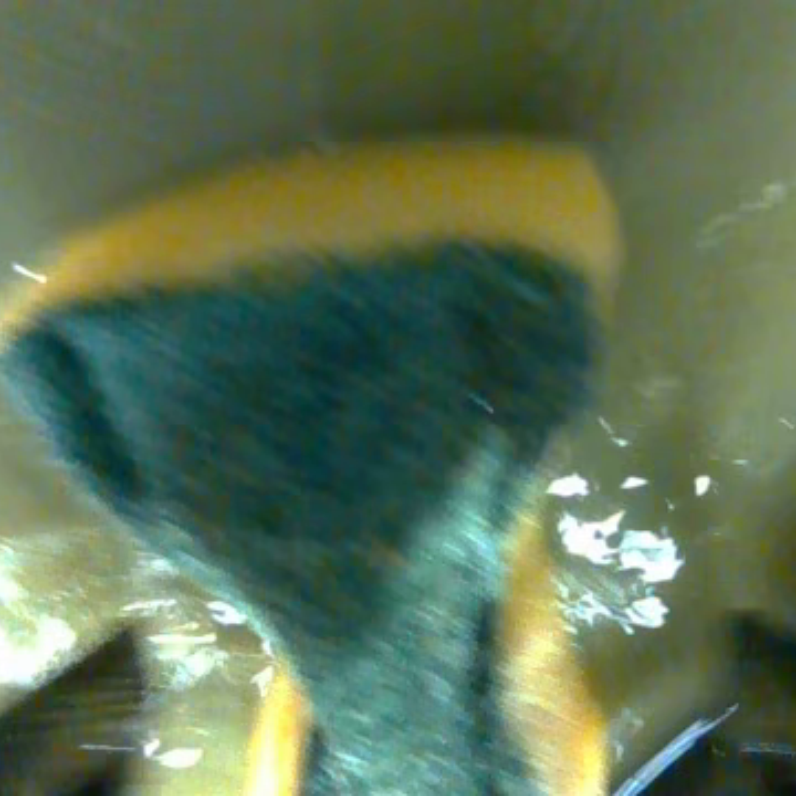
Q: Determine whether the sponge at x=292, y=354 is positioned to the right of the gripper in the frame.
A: no
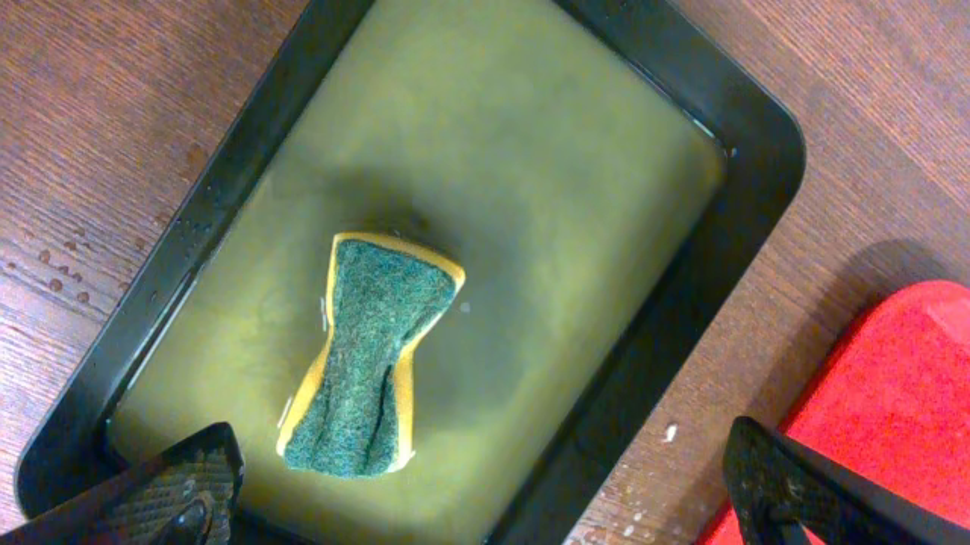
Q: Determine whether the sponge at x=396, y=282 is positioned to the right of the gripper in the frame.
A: no
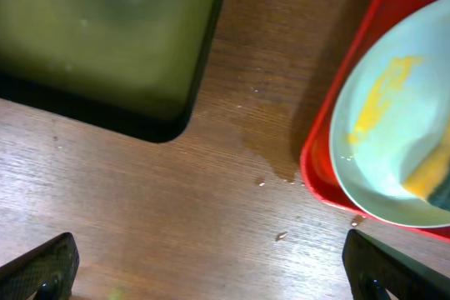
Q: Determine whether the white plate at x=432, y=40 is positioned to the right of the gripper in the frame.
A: yes
